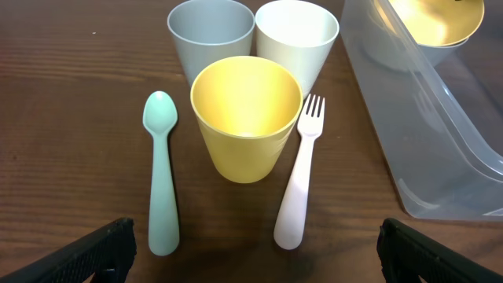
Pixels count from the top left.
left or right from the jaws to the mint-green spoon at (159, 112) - Left
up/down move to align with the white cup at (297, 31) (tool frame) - Up by 6 cm
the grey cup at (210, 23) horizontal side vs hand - Left
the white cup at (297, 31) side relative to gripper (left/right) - Right
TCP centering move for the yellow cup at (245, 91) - Left by 1 cm; up by 2 cm
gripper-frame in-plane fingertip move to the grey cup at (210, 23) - Left by 4 cm; up by 7 cm
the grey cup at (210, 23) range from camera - 25 cm
